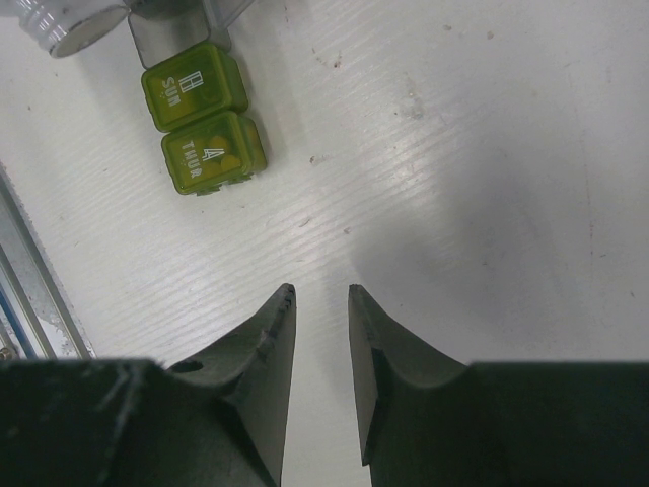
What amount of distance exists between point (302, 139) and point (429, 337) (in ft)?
0.357

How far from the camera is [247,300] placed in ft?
0.682

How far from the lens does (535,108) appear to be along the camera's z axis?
15.3 centimetres

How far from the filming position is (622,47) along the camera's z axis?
142mm

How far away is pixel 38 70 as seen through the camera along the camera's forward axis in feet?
0.734

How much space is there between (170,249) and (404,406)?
192 mm

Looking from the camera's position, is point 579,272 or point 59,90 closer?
point 579,272

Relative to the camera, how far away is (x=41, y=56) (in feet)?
0.726

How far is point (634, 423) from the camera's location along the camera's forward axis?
3.1 cm

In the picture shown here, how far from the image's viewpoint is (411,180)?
172 millimetres

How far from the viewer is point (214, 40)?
0.169m

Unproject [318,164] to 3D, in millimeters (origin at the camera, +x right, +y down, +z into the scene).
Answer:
(-3, -38, 184)

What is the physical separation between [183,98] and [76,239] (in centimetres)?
12.6

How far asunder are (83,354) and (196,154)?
171mm

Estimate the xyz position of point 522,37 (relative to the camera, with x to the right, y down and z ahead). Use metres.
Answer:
(0.076, -0.081, 0.151)

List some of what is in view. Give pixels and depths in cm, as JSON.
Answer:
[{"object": "metal rail", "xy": [25, 294], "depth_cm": 26.4}]

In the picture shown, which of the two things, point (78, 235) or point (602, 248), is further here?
point (78, 235)

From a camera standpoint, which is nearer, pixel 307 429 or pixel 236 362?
pixel 236 362
